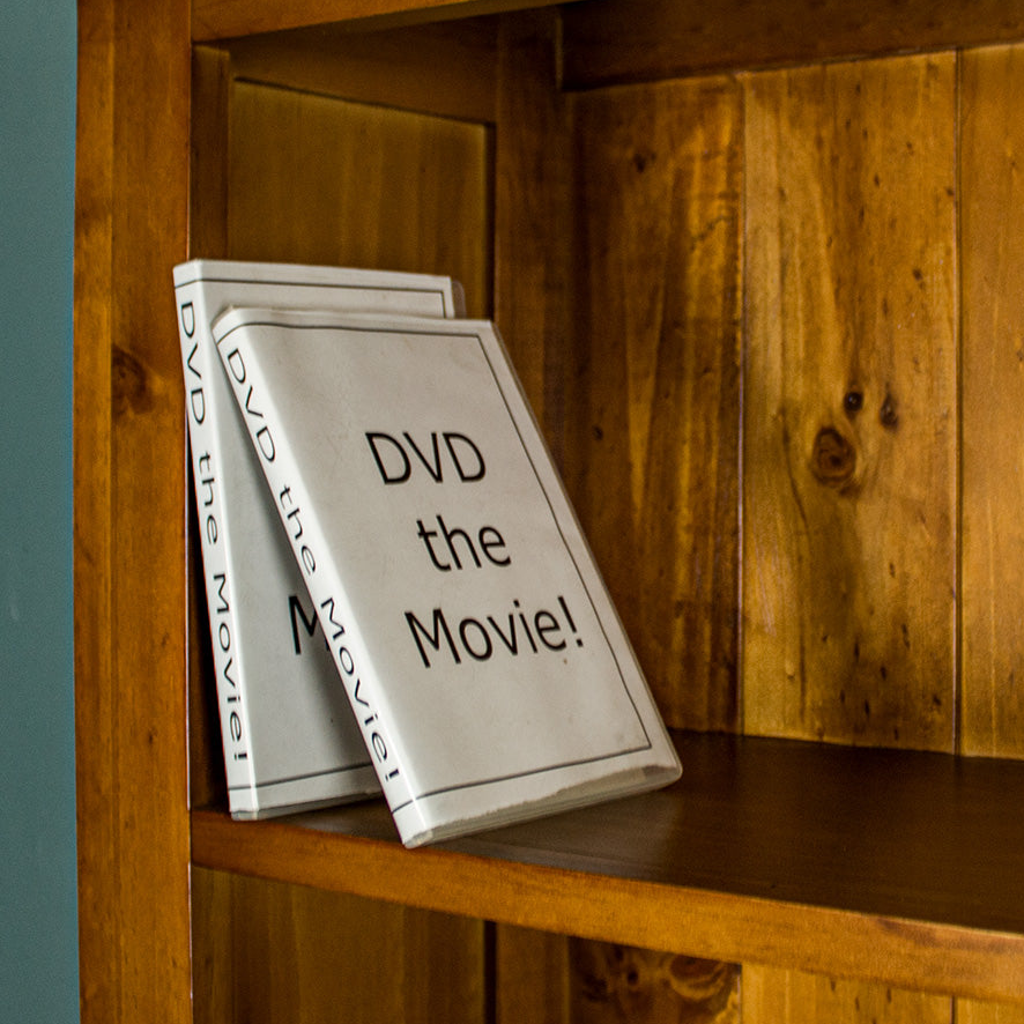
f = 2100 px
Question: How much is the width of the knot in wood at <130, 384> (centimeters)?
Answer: 1.3 cm.

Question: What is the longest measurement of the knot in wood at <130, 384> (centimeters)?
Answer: 2.3 cm.

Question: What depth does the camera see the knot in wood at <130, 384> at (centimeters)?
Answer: 71.5 cm.

